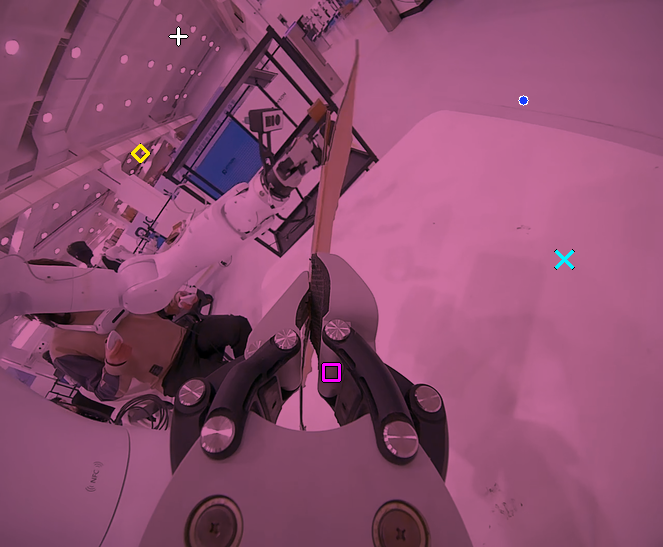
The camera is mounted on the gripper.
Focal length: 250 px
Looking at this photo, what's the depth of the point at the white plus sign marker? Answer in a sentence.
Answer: I'd say 4.46 meters.
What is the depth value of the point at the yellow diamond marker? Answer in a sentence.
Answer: I'd estimate 4.91 meters.
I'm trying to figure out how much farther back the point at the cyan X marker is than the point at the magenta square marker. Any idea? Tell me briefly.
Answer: 0.13 meters farther.
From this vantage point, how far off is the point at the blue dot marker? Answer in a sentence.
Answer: The point at the blue dot marker sits about 1.08 meters away.
